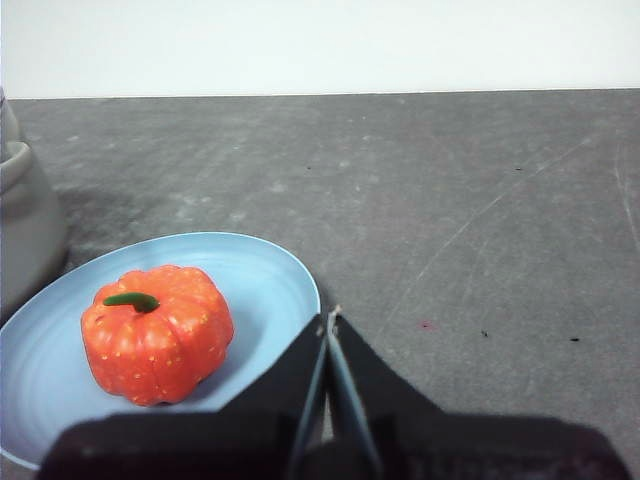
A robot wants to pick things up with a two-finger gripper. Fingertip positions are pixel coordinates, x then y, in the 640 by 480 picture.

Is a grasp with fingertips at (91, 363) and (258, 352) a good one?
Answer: No

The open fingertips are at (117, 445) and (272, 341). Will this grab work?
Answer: No

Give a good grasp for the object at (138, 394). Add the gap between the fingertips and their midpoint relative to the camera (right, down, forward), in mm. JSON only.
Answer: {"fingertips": [[73, 360], [234, 296]], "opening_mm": 90, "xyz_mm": [-96, 50, 257]}

